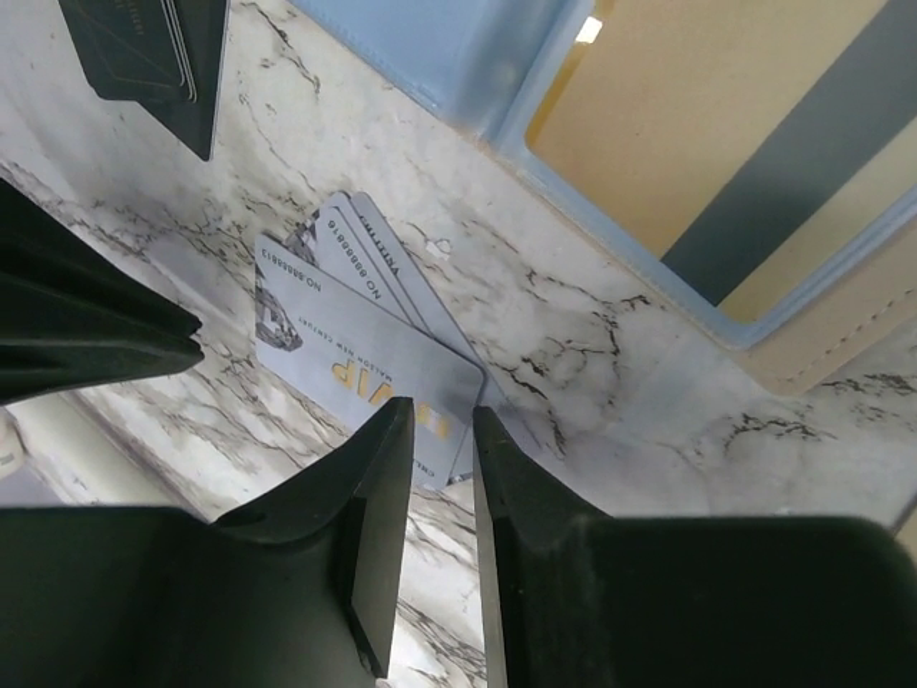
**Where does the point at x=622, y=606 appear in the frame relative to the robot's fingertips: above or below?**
Below.

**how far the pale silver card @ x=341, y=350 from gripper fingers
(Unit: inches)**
1.9 in.

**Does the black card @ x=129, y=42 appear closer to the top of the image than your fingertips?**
Yes.

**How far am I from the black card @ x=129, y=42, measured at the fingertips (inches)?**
5.7 in.

